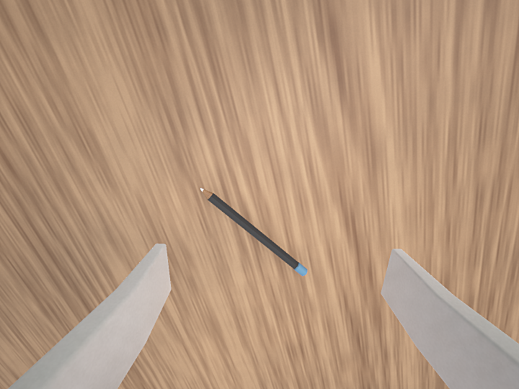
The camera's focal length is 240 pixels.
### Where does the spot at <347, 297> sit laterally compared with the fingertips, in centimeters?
Estimate: 8.0cm right.

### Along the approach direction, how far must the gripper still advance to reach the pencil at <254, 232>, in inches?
About 4.0in along the axis.

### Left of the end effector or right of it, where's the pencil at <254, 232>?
Should be left.

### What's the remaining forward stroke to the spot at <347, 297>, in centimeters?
About 10.9cm, forward only.

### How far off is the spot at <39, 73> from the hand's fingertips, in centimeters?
Estimated at 21.2cm.

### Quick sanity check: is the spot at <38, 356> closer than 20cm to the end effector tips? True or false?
false

